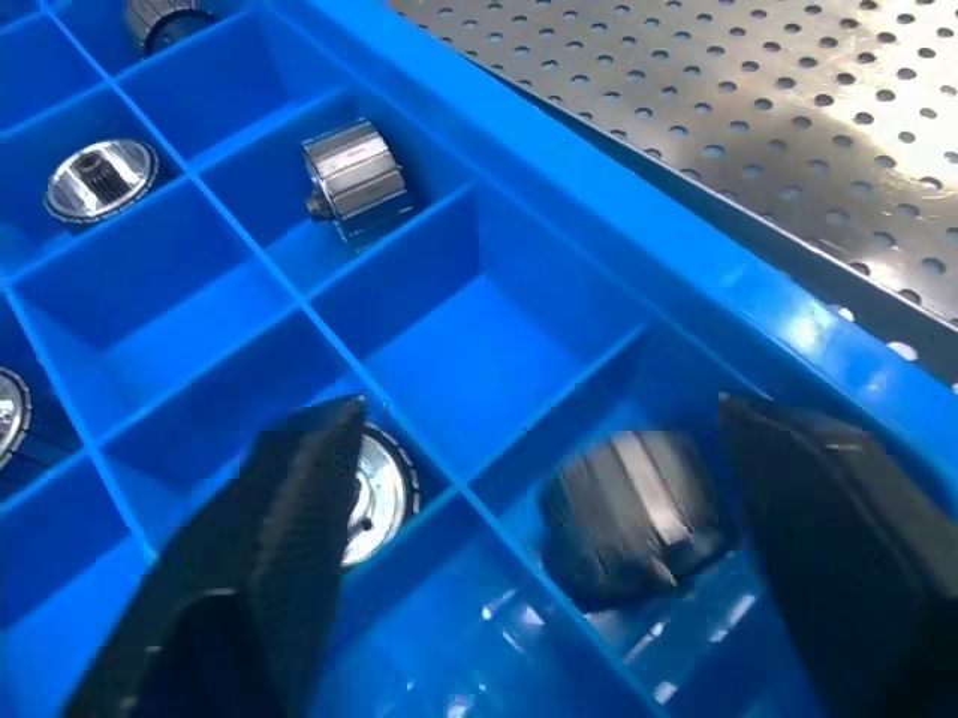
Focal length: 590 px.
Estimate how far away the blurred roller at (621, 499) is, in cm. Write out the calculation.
True size ≈ 3.0 cm
Edges: (599, 440), (658, 594)
Apparent size = √((658 − 599)² + (594 − 440)²) = 165 px
Distance = focal length × true size / apparent size = 590 × 3.0 / 165 = 10.7 cm
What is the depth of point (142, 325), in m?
0.18
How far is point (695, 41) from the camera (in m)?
0.25
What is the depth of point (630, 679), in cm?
9.6
